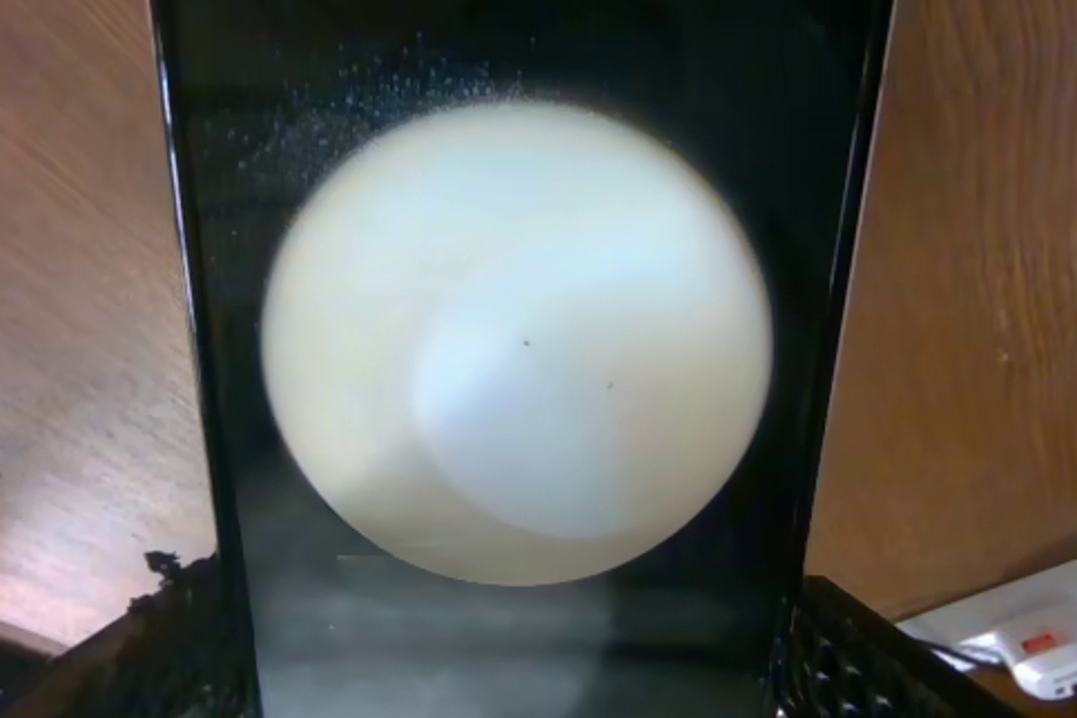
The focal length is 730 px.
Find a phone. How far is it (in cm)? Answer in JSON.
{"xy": [714, 50], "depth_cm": 7.1}
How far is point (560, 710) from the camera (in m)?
0.095
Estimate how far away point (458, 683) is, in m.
0.093
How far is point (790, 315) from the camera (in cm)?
7.8
